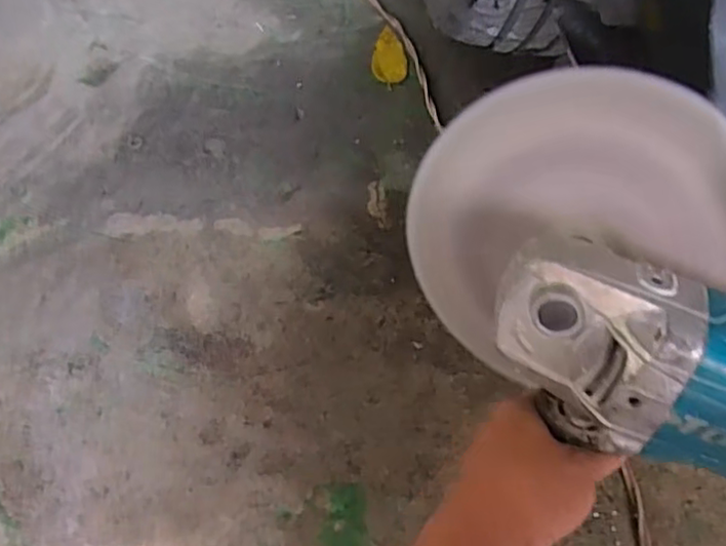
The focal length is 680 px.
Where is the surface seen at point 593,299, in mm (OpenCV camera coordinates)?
(121, 14, 358)

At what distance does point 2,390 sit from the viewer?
1.996ft

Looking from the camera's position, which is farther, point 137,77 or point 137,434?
point 137,77

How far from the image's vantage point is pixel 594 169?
42.3cm

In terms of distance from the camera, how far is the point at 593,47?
59.4 cm

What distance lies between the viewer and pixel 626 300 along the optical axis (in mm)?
350

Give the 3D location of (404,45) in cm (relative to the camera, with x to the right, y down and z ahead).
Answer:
(5.4, -29.8, 89.5)

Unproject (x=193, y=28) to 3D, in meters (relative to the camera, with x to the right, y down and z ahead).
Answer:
(-0.222, -0.320, 0.893)

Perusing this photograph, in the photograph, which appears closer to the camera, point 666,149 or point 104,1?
point 666,149

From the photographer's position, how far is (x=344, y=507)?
22.41 inches

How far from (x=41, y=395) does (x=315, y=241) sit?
0.296m

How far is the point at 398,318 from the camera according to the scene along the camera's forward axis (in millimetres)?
669

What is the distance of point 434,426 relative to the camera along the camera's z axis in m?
0.610

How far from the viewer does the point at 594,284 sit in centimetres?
35.8

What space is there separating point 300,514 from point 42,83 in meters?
0.603

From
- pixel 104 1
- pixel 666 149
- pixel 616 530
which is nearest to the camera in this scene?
pixel 666 149

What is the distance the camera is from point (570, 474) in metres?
0.365

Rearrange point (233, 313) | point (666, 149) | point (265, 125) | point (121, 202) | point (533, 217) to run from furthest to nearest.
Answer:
1. point (265, 125)
2. point (121, 202)
3. point (233, 313)
4. point (533, 217)
5. point (666, 149)

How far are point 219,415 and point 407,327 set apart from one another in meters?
0.194

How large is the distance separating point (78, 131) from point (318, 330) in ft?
1.256

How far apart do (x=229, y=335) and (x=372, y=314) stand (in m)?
0.140

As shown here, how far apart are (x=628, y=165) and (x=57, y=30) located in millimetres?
760
